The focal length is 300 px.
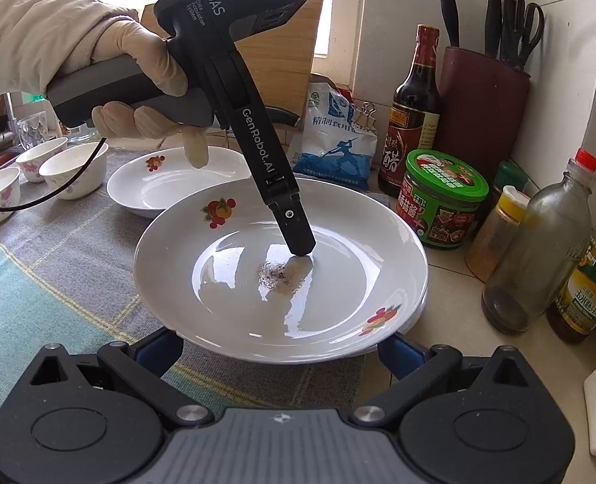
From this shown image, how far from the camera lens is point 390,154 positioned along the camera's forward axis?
0.388 metres

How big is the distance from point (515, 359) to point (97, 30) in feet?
0.899

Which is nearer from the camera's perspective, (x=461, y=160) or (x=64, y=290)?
(x=64, y=290)

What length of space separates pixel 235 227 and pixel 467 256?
0.258m

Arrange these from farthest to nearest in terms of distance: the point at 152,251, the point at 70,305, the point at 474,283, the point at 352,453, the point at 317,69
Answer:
the point at 317,69
the point at 474,283
the point at 70,305
the point at 152,251
the point at 352,453

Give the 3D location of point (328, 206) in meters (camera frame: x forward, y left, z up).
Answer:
(0.216, -0.022, 0.026)

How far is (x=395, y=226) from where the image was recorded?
0.611ft

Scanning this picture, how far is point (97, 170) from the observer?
33.3 centimetres

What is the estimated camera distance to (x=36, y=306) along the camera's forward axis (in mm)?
189

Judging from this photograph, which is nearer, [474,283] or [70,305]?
[70,305]

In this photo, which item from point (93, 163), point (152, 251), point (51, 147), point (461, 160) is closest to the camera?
point (152, 251)

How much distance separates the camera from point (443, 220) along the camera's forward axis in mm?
297

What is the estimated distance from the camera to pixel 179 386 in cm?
16.6

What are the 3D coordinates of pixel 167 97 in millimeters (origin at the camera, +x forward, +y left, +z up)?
(166, 83, 95)

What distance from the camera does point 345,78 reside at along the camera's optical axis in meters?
0.531

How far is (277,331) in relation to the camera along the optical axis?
150 mm

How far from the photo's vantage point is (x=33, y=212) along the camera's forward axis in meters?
0.304

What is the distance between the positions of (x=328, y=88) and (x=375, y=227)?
1.040 feet

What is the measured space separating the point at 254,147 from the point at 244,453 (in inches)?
5.21

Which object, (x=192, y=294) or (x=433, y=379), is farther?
(x=192, y=294)

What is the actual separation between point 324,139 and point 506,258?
28.6 centimetres

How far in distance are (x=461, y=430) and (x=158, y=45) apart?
21.8 cm

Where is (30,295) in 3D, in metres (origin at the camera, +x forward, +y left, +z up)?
(0.197, 0.252, -0.048)
